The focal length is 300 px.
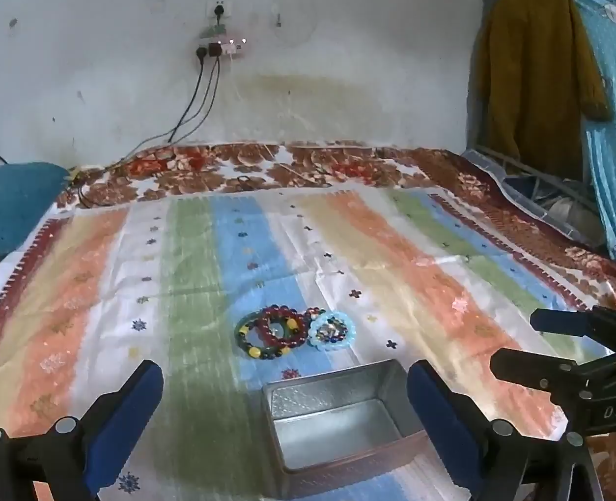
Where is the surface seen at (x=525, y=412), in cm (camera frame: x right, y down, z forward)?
(29.7, 20.2, 28.0)

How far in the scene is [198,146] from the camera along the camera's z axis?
967 millimetres

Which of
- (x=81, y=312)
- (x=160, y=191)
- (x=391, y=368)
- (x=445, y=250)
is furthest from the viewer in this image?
(x=160, y=191)

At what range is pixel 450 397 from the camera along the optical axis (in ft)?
0.261

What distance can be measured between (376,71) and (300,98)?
337mm

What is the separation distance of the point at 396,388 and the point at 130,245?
0.534 meters

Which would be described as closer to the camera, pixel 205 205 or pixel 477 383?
pixel 477 383

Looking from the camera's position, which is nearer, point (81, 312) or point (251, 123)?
point (81, 312)

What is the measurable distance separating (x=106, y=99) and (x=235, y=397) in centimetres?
103.1

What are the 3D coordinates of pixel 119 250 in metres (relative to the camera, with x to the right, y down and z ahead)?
(-0.368, -0.007, 0.511)

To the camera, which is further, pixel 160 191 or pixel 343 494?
pixel 160 191

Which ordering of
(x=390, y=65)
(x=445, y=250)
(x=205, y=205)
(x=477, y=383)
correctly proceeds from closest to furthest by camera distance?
1. (x=477, y=383)
2. (x=445, y=250)
3. (x=205, y=205)
4. (x=390, y=65)

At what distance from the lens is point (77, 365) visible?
27.6 cm

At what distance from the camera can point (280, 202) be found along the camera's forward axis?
764 millimetres

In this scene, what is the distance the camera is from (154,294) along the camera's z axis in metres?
0.425

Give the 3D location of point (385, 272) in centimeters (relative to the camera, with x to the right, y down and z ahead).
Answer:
(14.0, 3.7, 53.4)

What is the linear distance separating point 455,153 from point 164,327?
133.4cm

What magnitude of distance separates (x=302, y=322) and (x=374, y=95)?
1024 millimetres

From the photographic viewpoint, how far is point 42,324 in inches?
12.48

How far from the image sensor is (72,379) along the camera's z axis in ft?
0.844

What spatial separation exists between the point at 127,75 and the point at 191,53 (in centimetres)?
23.0

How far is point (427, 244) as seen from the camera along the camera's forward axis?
672mm

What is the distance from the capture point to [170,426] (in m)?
0.241
